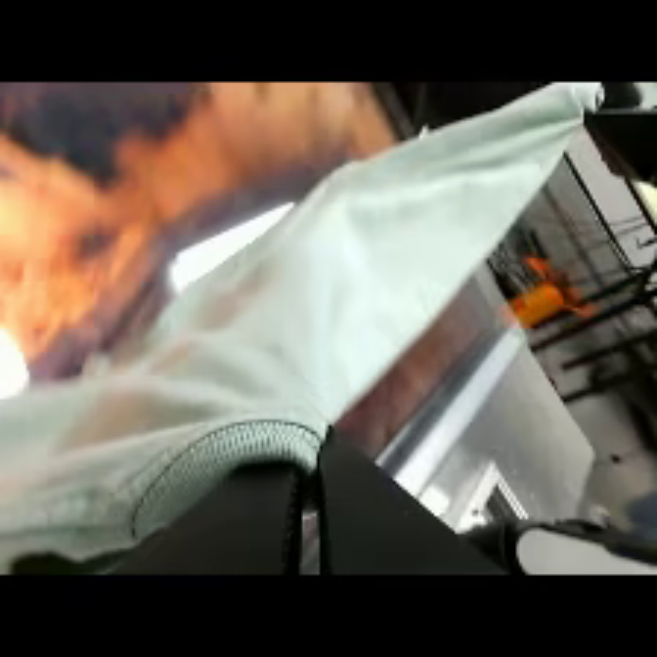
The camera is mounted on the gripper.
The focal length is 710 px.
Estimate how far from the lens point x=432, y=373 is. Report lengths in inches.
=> approximately 39.4 inches
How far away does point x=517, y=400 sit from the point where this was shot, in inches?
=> approximately 44.9 inches
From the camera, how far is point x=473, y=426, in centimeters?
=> approximately 101.3 centimeters
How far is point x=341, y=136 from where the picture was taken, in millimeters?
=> approximately 1042 millimeters
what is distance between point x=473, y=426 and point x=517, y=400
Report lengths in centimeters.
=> approximately 16.6 centimeters
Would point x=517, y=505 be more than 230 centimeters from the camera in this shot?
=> no
